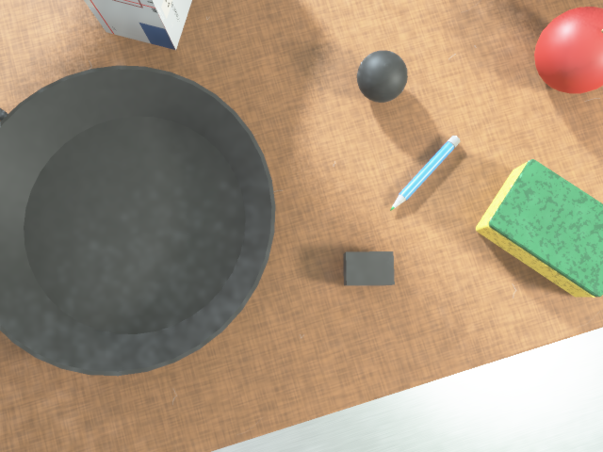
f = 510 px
What is the distance between the block near (368, 268) and the pan near (128, 219), measured point to point? In inches, please. -> About 8.1 inches.
What's the distance to the spot at pixel (265, 296) from the camera position? In inches, please. -> About 16.6 inches.
Is the pan near (128, 219) less than 10 inches away from where the picture was taken? True or false? -> False.
From where this photo was taken, how far away is the spot at pixel (134, 304)? In inches, please. -> About 16.4 inches.
